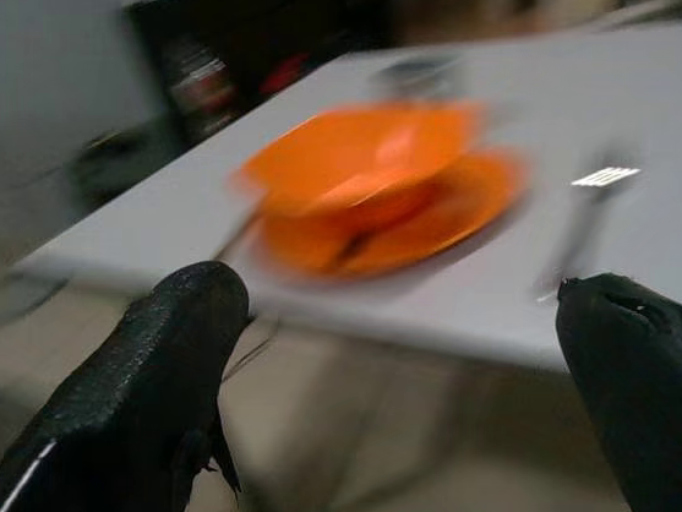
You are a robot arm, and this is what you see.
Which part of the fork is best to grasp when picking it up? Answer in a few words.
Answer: By its handle
Need depth of the fork at (x=584, y=217) from the camera.
Answer: 14.9 inches
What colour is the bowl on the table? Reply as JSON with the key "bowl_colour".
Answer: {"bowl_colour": "orange"}
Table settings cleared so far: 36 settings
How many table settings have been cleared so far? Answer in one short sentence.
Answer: So far, 36 table settings have been cleared.
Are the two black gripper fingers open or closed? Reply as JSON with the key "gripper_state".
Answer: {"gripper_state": "open"}
